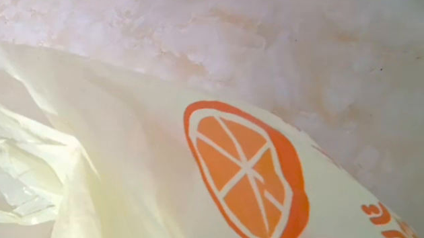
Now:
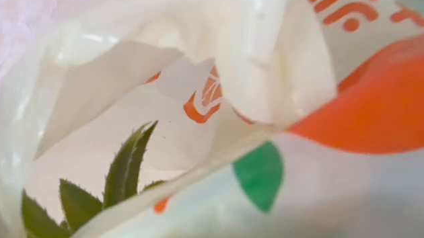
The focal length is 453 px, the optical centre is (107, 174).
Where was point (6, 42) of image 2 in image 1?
out of view
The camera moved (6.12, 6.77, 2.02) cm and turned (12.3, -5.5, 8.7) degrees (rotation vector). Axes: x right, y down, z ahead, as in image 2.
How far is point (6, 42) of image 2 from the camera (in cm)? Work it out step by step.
Match in image 1: out of view, so can't triangulate
Depth ≈ 60.6 cm
